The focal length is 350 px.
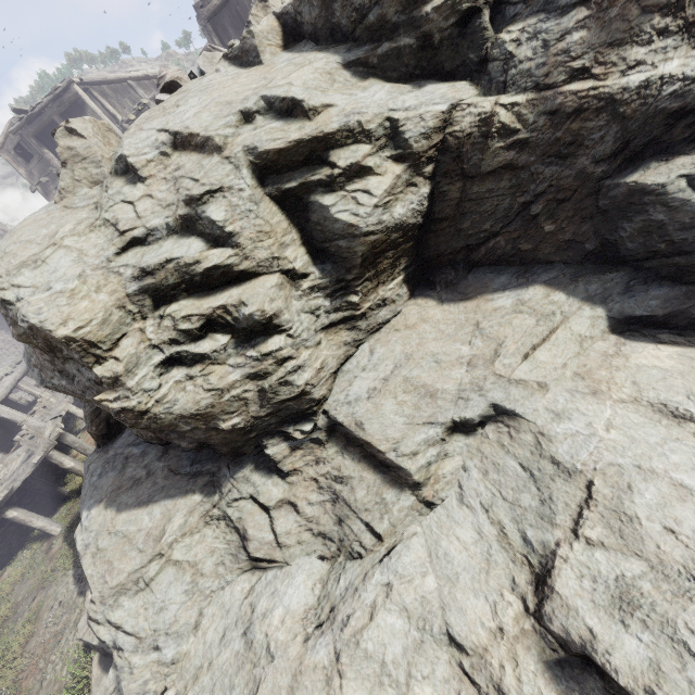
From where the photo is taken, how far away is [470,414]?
417 centimetres

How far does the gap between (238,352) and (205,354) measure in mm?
386

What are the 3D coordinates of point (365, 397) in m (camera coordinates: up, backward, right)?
(-0.68, -4.66, 0.24)

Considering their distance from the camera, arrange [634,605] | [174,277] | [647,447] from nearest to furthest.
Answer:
1. [634,605]
2. [647,447]
3. [174,277]

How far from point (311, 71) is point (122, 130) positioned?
1126 inches

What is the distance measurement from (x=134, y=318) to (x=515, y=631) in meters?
5.08

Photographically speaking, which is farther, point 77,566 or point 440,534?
point 77,566

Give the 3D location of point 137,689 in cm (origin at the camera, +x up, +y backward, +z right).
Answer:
(-458, -466, -282)

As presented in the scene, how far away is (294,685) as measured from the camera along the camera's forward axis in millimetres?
3602

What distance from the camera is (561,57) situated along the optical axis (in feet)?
11.6

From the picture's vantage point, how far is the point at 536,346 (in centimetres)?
433

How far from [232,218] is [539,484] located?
4340 mm

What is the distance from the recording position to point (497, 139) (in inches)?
156

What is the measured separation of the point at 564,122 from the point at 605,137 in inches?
19.9

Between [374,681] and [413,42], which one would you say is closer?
[374,681]

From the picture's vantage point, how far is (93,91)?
23.4 meters

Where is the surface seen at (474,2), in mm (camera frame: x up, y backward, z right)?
(3696, -3725, 1356)

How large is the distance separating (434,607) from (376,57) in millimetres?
6218

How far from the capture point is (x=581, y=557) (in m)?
3.02

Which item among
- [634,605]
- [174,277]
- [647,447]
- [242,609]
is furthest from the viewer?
[242,609]

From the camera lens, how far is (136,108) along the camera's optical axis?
24156 millimetres

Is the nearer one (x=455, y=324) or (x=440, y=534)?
(x=440, y=534)

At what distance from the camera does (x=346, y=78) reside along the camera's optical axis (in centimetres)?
425
